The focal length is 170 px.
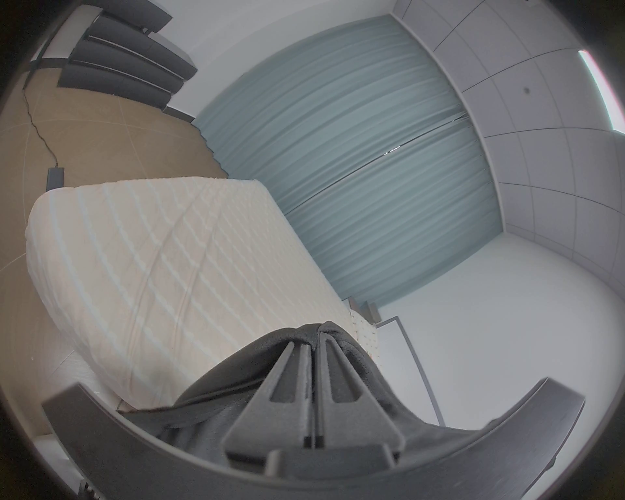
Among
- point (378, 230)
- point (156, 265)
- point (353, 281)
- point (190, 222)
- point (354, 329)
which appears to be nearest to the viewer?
point (156, 265)

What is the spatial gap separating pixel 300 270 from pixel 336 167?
112.9 centimetres

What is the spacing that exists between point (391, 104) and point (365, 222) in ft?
4.322

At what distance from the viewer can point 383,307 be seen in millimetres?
2104

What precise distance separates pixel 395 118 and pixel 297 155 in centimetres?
111.3

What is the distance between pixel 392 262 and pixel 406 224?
48.7 centimetres

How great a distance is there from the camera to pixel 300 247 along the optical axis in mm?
1470

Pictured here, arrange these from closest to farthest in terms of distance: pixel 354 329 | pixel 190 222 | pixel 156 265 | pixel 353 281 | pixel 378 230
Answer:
pixel 156 265, pixel 190 222, pixel 354 329, pixel 378 230, pixel 353 281

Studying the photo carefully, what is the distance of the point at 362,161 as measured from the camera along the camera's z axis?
156.4 centimetres

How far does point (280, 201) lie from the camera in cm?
177.4

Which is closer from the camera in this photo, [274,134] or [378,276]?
[274,134]

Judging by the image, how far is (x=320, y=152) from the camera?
5.154 feet

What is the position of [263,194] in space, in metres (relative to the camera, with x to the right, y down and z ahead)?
(-0.382, -0.433, 1.273)

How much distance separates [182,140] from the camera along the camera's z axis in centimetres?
123.3

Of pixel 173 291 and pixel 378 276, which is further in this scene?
pixel 378 276

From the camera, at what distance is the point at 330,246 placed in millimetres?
1907

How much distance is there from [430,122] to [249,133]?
6.517ft

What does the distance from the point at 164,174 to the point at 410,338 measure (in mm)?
2621

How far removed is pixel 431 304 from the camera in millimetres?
1676

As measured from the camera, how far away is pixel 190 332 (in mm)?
323

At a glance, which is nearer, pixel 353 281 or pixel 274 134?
pixel 274 134

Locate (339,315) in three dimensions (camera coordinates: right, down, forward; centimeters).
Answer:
(24.1, 57.5, 141.3)

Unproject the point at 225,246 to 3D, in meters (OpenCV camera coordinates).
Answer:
(-0.331, -0.013, 0.607)
